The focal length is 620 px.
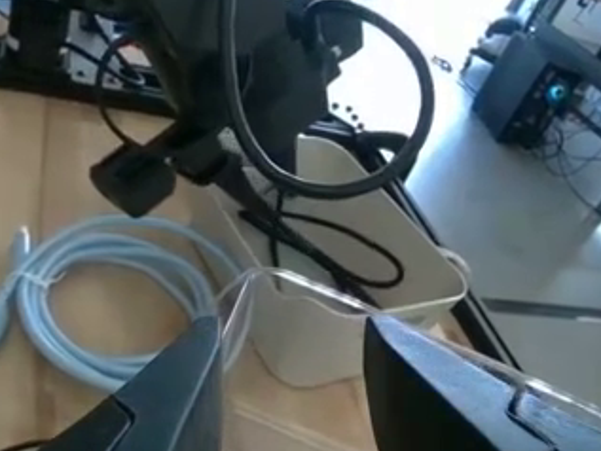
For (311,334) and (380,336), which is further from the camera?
(311,334)

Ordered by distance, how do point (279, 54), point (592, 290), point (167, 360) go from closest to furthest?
point (167, 360)
point (279, 54)
point (592, 290)

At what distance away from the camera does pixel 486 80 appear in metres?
3.787

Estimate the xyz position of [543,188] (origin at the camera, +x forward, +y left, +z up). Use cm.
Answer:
(332.9, -125.3, 18.9)

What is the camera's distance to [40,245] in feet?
1.301

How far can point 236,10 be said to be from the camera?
0.256m

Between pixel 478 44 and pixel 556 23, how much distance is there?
638mm

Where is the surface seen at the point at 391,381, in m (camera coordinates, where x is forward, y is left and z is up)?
(0.100, -0.014, -0.025)

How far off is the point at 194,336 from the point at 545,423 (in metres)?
0.051

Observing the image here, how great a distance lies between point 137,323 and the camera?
1.335ft

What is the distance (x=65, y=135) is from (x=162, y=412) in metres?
0.526

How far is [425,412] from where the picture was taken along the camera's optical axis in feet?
0.281

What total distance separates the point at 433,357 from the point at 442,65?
4.452m

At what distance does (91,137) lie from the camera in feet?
1.835

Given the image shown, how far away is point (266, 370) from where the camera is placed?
0.418 metres

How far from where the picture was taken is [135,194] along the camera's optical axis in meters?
0.324

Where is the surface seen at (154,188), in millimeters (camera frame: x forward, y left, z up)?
(329, 79, 20)

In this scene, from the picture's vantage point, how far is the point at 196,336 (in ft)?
0.316

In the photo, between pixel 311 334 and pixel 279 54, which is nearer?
pixel 279 54

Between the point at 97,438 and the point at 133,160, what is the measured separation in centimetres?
28.7

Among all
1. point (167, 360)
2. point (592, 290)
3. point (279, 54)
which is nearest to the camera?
point (167, 360)

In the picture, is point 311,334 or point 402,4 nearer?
point 311,334

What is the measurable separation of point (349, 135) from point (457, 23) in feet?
14.221
